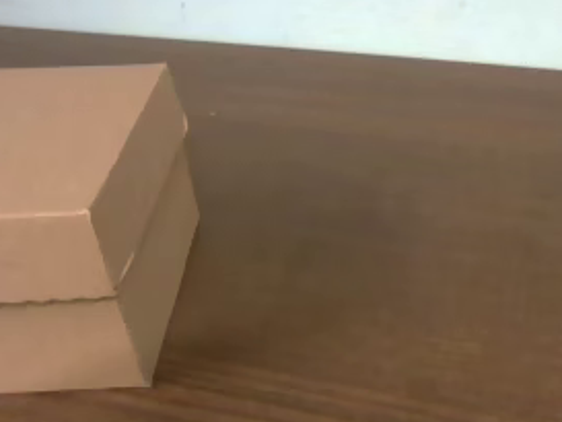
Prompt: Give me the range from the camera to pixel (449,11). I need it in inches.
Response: 22.6

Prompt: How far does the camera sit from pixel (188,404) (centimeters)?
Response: 31.0

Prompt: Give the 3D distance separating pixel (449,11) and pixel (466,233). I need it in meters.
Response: 0.269

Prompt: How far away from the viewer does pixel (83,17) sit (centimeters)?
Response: 71.3

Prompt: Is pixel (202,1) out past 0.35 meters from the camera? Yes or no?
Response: yes

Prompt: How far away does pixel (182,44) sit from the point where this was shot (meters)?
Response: 0.676

